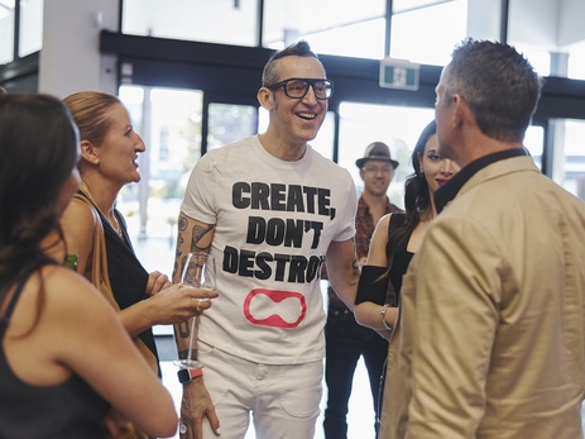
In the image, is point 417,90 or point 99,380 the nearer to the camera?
point 99,380

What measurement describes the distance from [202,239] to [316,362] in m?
0.51

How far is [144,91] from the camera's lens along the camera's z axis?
7.07m

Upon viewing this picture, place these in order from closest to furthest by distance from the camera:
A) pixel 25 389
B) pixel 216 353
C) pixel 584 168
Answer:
pixel 25 389, pixel 216 353, pixel 584 168

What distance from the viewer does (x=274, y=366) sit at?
2149mm

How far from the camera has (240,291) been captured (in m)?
2.16

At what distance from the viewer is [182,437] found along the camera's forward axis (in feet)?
6.76

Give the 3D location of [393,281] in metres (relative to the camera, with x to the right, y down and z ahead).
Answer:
(0.32, 0.20, 2.33)

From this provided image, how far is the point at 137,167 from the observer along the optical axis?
2074mm

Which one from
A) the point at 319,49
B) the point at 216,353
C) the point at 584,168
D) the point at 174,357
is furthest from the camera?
the point at 584,168

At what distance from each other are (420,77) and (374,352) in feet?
16.8

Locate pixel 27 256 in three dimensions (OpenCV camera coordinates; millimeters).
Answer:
(-401, 55, 1096)

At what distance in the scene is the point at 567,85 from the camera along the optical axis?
861 cm

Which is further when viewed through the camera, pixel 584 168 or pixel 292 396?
pixel 584 168

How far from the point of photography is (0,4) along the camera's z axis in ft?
29.2

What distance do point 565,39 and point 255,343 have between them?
7987mm

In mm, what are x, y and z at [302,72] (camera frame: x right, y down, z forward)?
(31, -449, 2233)

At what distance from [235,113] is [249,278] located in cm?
530

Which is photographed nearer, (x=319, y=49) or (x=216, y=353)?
(x=216, y=353)

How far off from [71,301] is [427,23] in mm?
7677

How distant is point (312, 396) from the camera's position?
2.20 metres

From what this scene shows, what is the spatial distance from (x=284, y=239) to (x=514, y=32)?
24.0ft

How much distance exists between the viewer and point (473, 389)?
1.21 m
